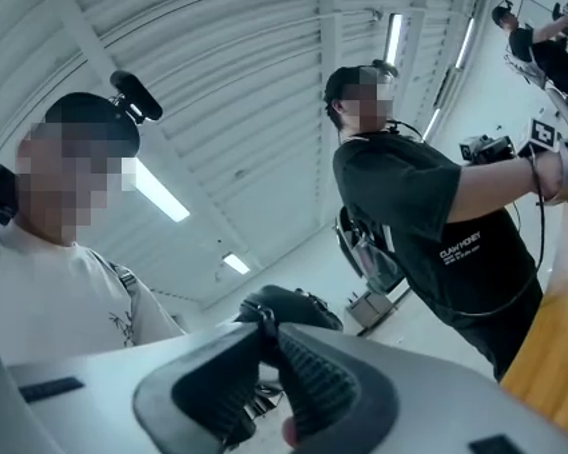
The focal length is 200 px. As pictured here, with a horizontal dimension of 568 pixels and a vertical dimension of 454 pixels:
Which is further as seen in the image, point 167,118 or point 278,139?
point 278,139

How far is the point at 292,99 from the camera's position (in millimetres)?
2079

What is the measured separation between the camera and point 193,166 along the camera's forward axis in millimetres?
1951

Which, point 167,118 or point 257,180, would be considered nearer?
point 167,118

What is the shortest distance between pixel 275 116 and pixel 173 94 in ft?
3.815

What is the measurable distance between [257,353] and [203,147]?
214.9cm

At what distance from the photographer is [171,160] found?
1.721m

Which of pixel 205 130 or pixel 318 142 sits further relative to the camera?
pixel 318 142

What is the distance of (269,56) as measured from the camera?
1.553 meters

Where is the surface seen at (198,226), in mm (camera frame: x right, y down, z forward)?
(-1208, -8, 2691)

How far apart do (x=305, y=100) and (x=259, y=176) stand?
3.761 feet

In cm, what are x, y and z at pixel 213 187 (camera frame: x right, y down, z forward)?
(-86.0, -48.4, 233.3)

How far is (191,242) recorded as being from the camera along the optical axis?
2.834m

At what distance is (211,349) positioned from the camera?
0.232 ft

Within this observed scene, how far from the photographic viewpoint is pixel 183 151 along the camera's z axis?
1.764 metres

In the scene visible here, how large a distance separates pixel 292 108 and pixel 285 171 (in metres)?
0.959

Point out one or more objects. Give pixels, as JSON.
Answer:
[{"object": "case", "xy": [298, 307]}]

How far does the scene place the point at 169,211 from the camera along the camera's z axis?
178.1 centimetres
